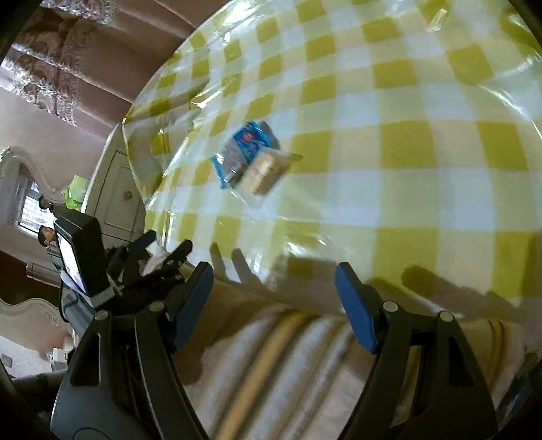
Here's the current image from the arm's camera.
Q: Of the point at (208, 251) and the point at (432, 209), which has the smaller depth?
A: the point at (432, 209)
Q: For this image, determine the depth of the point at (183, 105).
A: 450 millimeters
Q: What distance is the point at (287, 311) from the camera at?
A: 162 millimeters
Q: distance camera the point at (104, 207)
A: 483 millimeters
